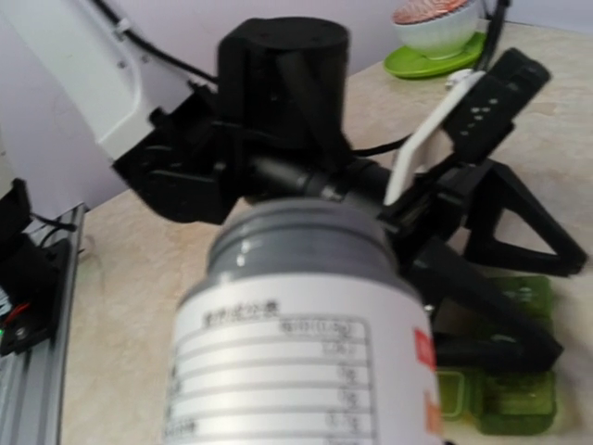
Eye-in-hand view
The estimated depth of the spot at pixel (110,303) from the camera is 44 cm.
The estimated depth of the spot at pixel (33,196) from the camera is 68 cm.
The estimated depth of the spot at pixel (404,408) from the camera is 7 cm.
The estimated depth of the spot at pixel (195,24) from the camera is 65 cm.
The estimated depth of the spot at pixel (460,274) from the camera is 19 cm.
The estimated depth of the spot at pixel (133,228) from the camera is 56 cm.
